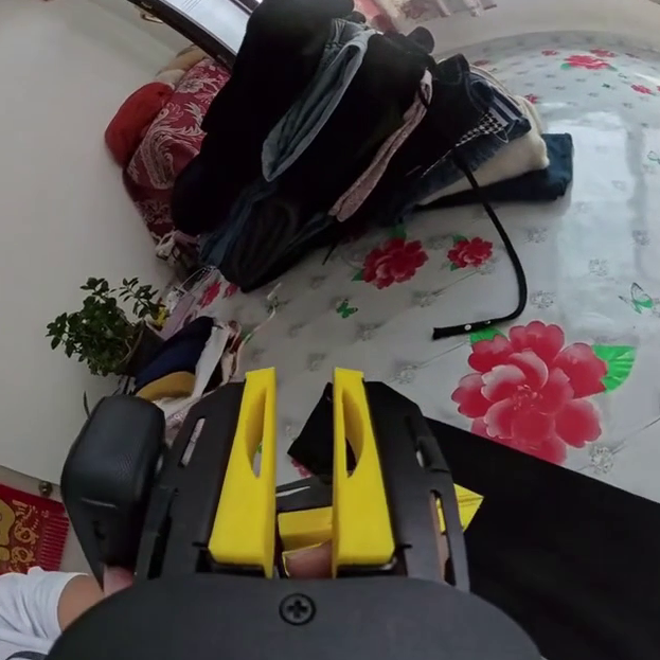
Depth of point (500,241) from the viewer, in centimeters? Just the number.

51.3

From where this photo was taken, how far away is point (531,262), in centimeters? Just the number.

45.4

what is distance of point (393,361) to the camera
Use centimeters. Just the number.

51.0

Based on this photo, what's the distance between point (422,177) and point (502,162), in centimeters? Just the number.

16.7

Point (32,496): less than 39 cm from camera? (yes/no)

No.

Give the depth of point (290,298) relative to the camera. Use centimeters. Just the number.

79.9

